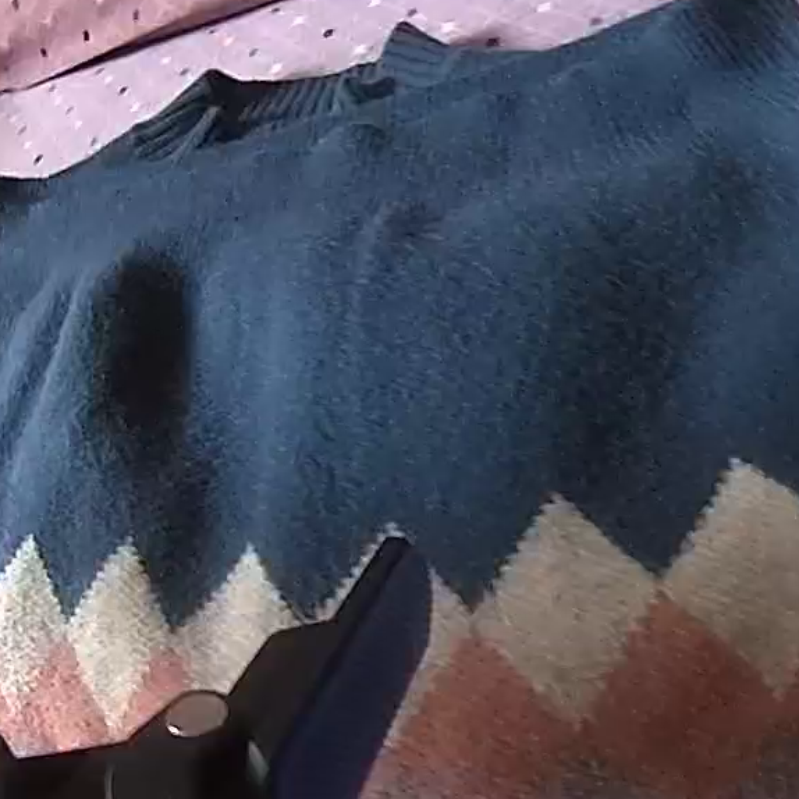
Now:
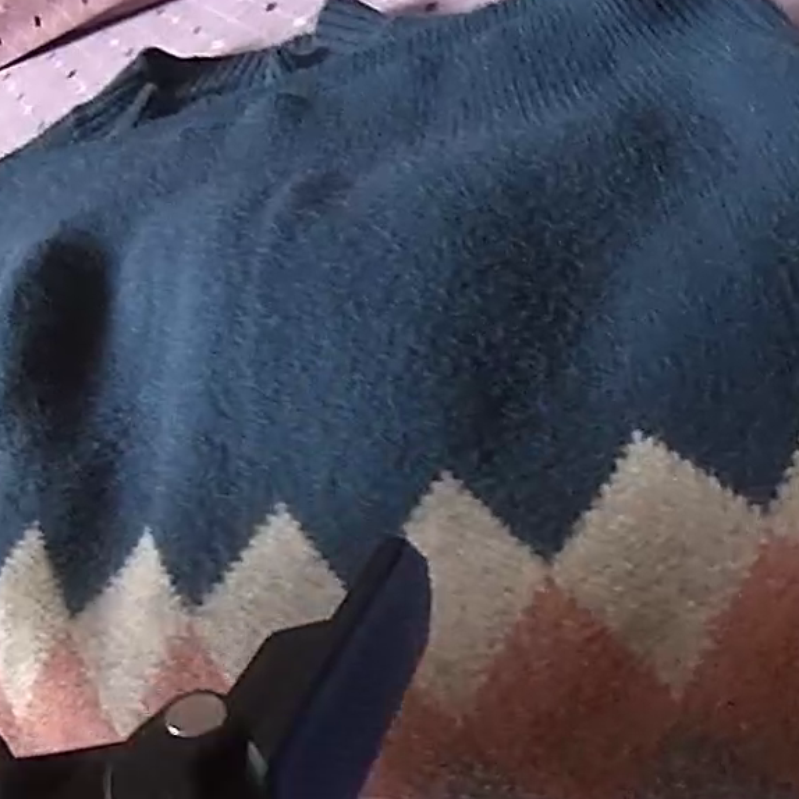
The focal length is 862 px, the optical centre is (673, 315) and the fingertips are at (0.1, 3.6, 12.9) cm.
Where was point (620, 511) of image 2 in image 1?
[723, 531]
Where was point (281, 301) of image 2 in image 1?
[385, 331]
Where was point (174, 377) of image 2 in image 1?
[271, 400]
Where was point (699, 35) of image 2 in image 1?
[769, 85]
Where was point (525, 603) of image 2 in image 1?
[639, 614]
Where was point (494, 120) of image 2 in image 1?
[576, 161]
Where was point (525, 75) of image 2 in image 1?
[602, 118]
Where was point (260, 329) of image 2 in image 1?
[365, 357]
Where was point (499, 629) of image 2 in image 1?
[615, 639]
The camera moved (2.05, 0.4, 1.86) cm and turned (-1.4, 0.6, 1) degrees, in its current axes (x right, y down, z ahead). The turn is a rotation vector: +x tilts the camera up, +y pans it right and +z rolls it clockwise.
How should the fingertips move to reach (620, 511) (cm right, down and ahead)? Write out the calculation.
In image 1: (723, 531)
Lens distortion: small
Without the rotation = (723, 531) rotated by (1.4, -0.6, -1) degrees = (717, 508)
Parallax in x = 717 - 620 = 97 px
Pixels from centre = 717 - 673 = 44 px
Depth = (focal length · move right - pixels from centre · move ahead) / parallax = (862 · 2.05 - 44 · 1.86) / 97 = (1767.1 - 81.84) / 97 = 1685.26 / 97 = 17.4 cm
Right of the camera = (x - centre x) · depth / focal length = (620 - 673) · 17.4 / 862 = -1.1 cm
Down from the camera = (y - centre y) · depth / focal length = (511 - 315) · 17.4 / 862 = 4.0 cm
From the fingertips = (right, down, depth) - fingertips = (-1.1, 4.0, 17.4) - (0.1, 3.6, 12.9) = (-1.2, 0.4, 4.5) cm
Would closing now pinch that exact spot? no
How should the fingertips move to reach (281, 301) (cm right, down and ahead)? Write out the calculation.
In image 1: (385, 331)
Lens distortion: too large to triangulate
Depth by eye ≈ 20.9 cm
Right of the camera ≈ -10.3 cm
Down from the camera ≈ -0.4 cm
From the fingertips = (right, down, depth) - fingertips = (-10.3, -0.4, 20.9) - (0.1, 3.6, 12.9) = (-10.4, -4.0, 8.0) cm
Would closing now pinch that exact spot? no
